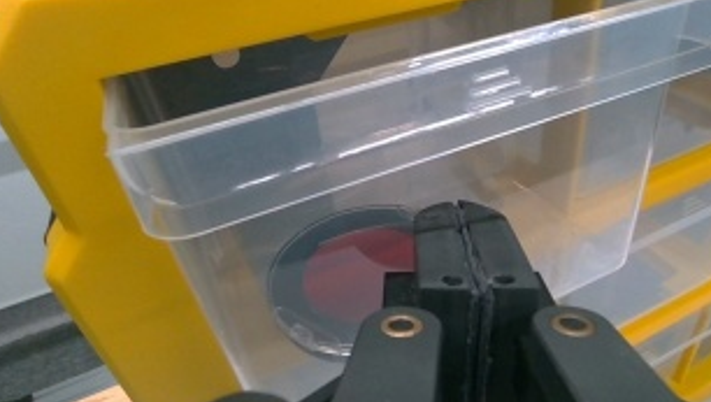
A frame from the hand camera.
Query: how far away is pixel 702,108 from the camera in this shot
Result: 0.181 metres
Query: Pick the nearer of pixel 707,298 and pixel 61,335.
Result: Pixel 707,298
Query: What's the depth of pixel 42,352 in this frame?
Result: 1.349 metres
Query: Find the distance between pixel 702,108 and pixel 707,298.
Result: 0.128 metres
